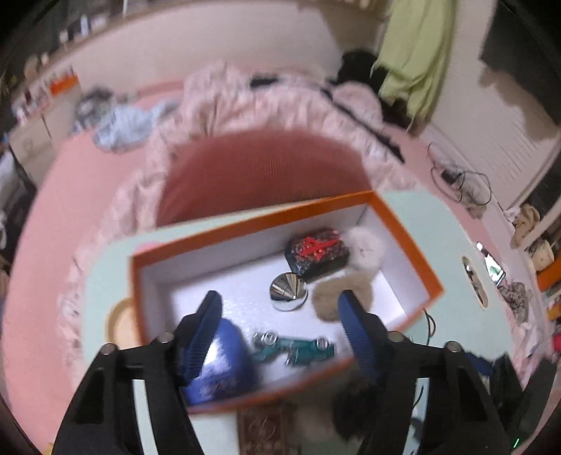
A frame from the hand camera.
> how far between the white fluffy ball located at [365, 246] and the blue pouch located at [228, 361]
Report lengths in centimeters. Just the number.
17.3
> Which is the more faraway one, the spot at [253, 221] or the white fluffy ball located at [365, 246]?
white fluffy ball located at [365, 246]
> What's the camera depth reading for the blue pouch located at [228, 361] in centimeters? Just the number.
14.3
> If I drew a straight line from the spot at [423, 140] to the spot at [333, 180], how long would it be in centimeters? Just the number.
91.7
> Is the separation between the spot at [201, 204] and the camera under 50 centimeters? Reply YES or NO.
YES.
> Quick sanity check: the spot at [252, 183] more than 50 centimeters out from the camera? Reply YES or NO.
NO.
